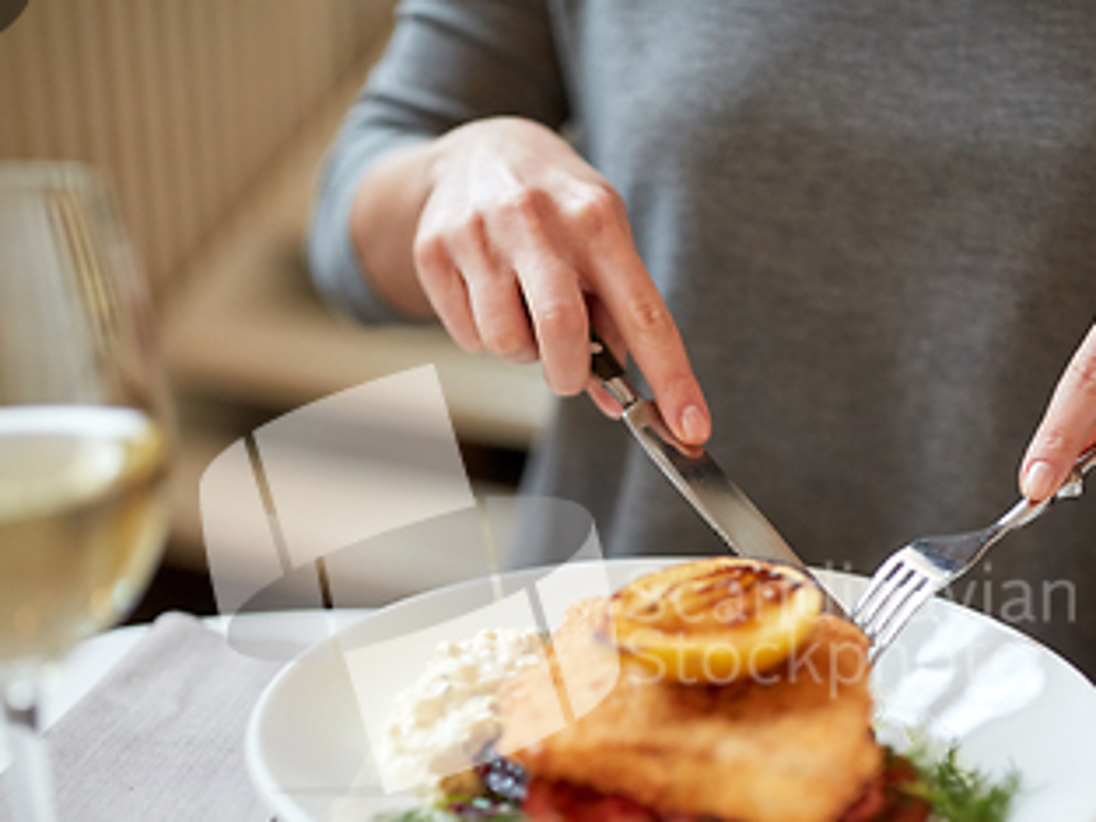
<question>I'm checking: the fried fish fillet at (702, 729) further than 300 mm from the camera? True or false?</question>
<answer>True</answer>
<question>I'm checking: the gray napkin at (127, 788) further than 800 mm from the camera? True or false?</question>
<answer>False</answer>
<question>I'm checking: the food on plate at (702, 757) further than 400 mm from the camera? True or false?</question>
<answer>True</answer>
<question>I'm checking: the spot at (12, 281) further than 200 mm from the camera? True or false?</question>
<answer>True</answer>
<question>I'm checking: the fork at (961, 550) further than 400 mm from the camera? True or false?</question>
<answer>True</answer>
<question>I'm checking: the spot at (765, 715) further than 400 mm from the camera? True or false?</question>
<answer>True</answer>
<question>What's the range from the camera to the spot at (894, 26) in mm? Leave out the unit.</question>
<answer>875</answer>
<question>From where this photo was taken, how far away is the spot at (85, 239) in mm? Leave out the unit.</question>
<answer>434</answer>
